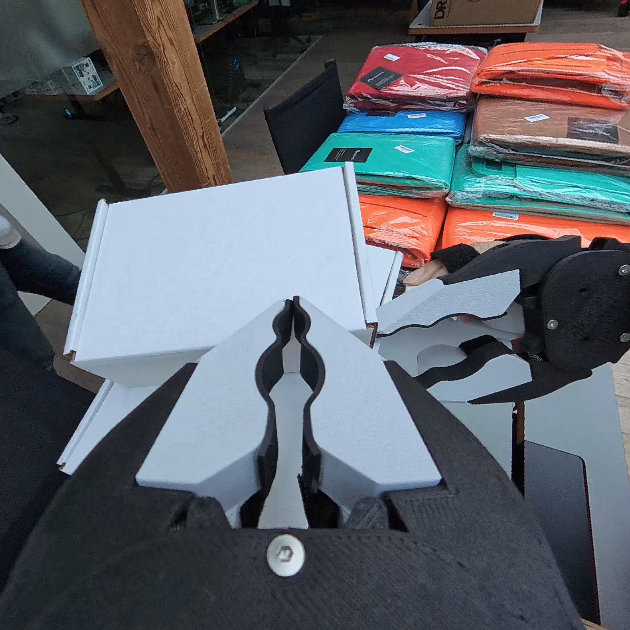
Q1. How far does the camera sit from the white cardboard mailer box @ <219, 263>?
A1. 170 mm

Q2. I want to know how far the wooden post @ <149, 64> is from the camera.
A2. 811 mm

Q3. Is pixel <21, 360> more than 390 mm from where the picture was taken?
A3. yes

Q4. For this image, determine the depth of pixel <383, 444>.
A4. 71 mm

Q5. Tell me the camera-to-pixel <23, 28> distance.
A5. 1590 mm

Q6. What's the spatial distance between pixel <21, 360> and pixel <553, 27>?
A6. 5948 mm

